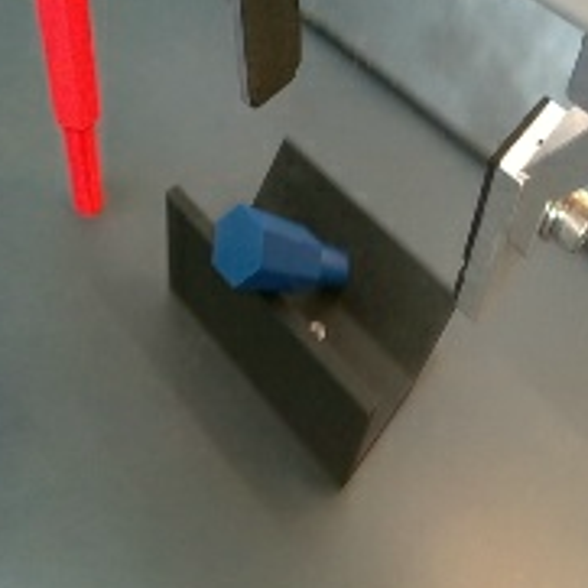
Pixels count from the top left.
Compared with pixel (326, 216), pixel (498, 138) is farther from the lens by 0.09 m.
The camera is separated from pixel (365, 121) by 0.38 m.
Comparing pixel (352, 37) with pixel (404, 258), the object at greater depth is pixel (352, 37).
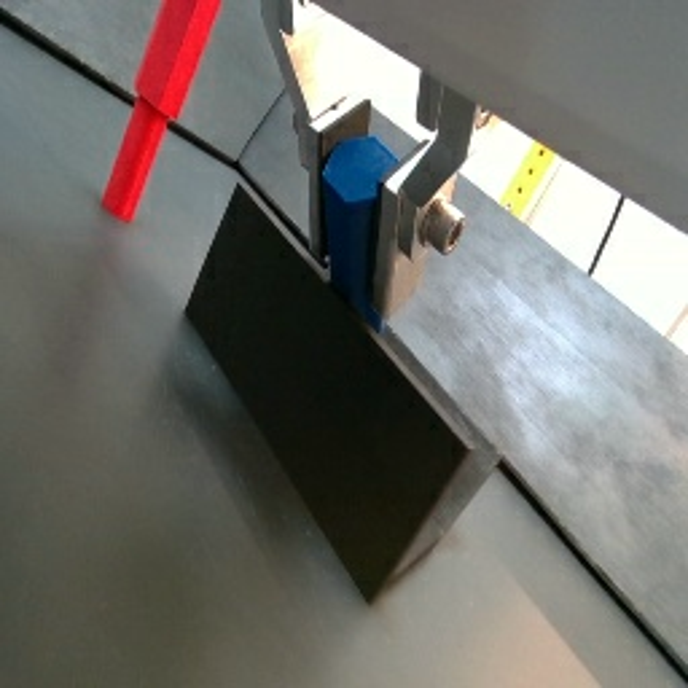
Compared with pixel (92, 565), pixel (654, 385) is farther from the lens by 0.27 m.
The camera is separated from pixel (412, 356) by 0.21 m.
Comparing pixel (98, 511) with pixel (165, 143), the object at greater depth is pixel (165, 143).
